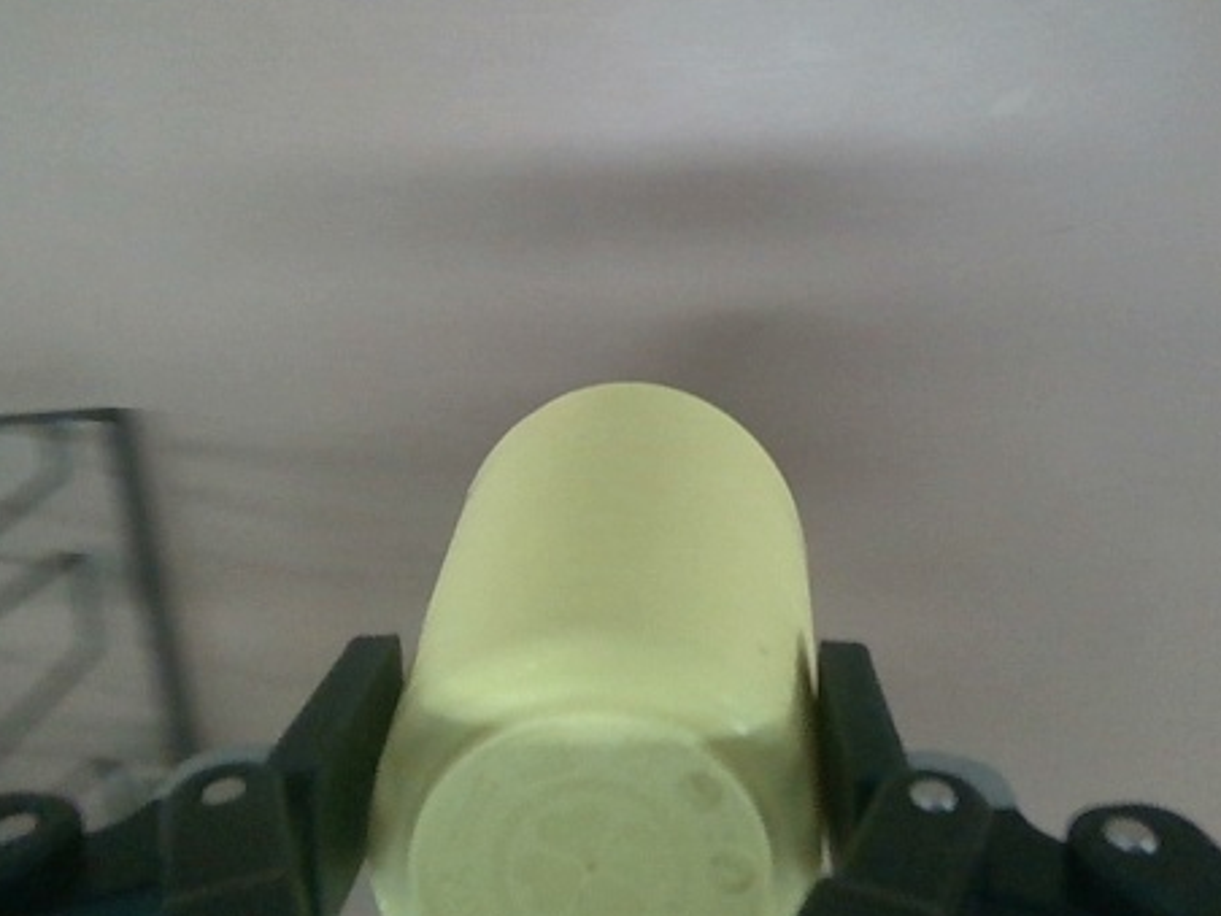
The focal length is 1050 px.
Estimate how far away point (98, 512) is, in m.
0.40
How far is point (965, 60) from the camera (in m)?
0.36
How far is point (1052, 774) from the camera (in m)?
0.40
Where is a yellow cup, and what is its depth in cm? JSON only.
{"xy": [598, 790], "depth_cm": 12.5}
